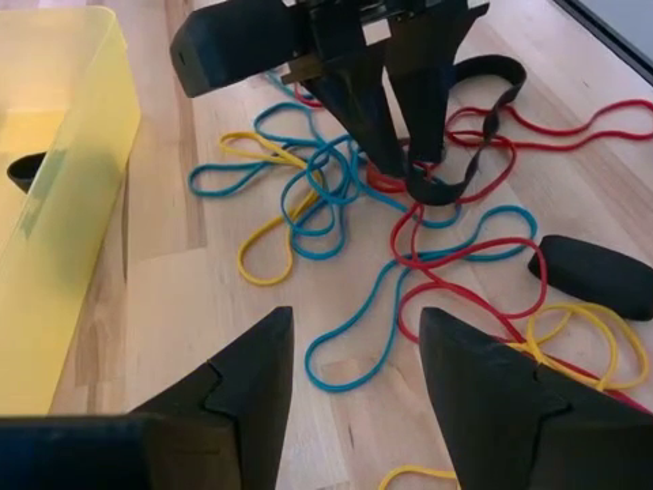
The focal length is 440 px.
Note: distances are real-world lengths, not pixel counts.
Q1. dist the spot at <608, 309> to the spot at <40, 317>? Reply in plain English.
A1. The direct distance between the spot at <608, 309> and the spot at <40, 317> works out to 257mm.

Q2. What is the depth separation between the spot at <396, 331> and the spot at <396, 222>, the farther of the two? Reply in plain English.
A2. From the viewpoint, the spot at <396, 222> is farther than the spot at <396, 331> by approximately 38mm.

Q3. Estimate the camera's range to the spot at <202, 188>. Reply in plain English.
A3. The depth at the spot at <202, 188> is 264mm.

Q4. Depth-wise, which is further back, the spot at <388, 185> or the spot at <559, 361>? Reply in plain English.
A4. Between the spot at <388, 185> and the spot at <559, 361>, the one lying at greater depth is the spot at <388, 185>.

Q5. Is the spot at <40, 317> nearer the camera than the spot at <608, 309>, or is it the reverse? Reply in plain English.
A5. Of the spot at <40, 317> and the spot at <608, 309>, the one in front from the camera's view is the spot at <40, 317>.

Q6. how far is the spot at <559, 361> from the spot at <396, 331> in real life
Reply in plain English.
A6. The spot at <396, 331> and the spot at <559, 361> are 73mm apart.

